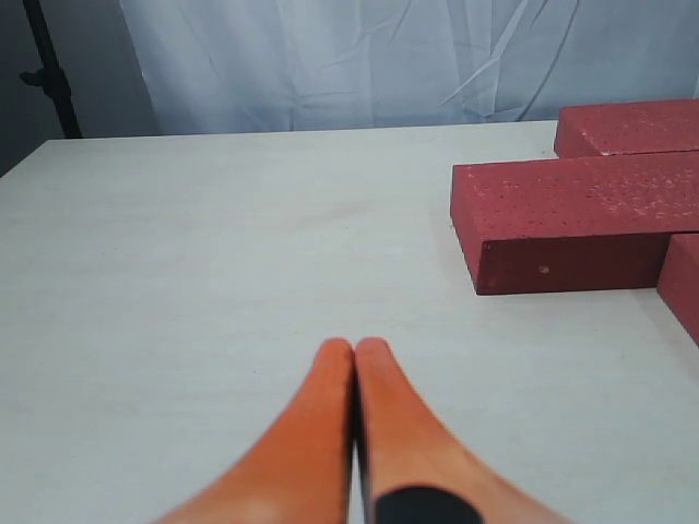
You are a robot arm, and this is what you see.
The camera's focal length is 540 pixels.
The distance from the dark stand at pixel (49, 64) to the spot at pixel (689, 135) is 70.8 centimeters.
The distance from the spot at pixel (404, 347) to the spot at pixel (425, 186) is 22.9 centimeters.
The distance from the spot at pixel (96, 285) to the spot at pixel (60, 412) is 12.9 centimeters.
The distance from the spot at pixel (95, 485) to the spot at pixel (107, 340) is 11.7 centimeters.
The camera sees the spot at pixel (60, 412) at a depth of 33.1 centimeters.
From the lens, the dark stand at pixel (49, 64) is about 66.7 centimeters away.
